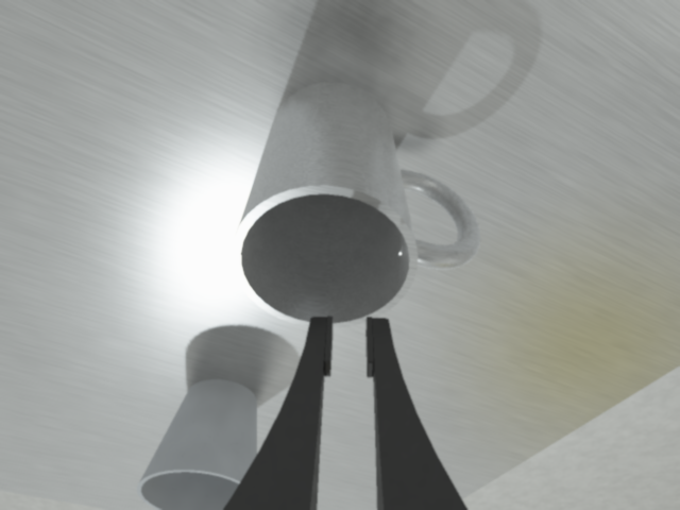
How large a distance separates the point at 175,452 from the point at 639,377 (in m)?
0.378

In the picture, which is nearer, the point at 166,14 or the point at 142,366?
the point at 166,14

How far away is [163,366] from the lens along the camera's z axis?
35.7 cm

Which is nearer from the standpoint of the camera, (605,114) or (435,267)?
(435,267)

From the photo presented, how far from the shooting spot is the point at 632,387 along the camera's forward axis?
0.371 m

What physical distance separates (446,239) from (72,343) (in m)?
0.299

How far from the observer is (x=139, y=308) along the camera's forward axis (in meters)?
0.314

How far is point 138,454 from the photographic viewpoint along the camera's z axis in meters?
0.453

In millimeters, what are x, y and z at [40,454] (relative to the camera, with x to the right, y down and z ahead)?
(-318, 212, 455)

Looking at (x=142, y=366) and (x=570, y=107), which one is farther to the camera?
(x=142, y=366)

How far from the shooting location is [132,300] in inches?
12.14

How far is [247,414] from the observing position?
1.165 ft

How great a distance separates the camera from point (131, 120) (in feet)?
0.737

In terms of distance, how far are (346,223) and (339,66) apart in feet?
0.252

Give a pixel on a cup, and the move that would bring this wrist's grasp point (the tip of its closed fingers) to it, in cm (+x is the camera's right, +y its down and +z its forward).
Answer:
[205, 446], offset (-10.1, 11.9, 17.9)

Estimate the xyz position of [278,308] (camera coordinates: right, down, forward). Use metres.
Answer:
(-0.024, 0.021, 0.169)

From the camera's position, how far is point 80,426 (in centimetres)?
41.9

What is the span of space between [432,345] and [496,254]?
9.7cm
